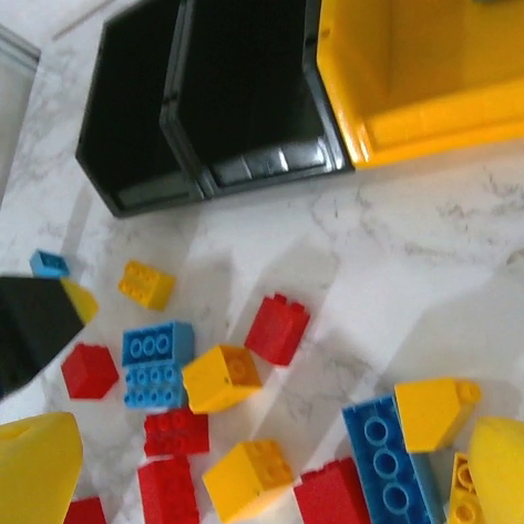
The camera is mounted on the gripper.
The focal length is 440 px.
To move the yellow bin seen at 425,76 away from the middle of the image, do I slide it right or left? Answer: Right.
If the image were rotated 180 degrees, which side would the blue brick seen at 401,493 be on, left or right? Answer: Left.
